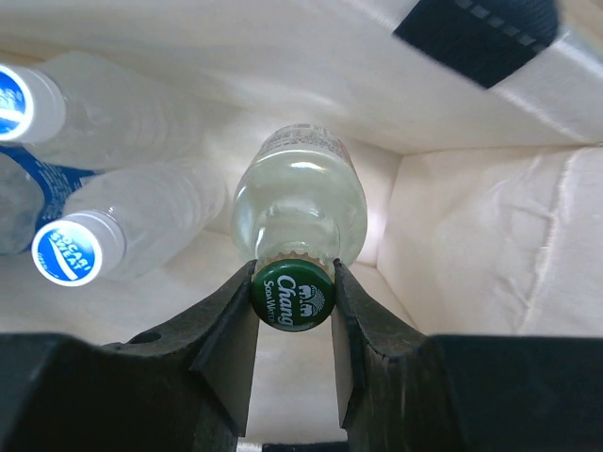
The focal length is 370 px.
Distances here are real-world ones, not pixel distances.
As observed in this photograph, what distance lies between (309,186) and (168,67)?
140 mm

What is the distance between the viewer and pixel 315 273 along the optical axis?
121mm

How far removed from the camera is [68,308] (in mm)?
213

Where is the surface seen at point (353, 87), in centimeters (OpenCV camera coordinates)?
(2.5, -7.7, 20.8)

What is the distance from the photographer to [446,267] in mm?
200

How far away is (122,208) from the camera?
7.52 inches

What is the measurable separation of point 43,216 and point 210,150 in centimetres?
17.1

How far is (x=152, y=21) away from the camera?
0.514ft

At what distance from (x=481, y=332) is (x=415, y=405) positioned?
162 millimetres

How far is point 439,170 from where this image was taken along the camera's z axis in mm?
252

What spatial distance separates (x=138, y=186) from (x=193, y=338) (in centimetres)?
16.4

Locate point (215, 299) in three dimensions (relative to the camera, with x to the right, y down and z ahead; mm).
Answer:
(-26, 21, 102)

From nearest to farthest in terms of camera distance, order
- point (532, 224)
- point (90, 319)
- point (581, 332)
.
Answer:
1. point (581, 332)
2. point (532, 224)
3. point (90, 319)

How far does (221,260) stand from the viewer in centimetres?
32.6

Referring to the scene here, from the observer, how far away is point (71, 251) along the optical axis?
15.7 cm

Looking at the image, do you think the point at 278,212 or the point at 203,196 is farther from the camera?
the point at 203,196

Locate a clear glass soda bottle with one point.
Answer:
(298, 193)
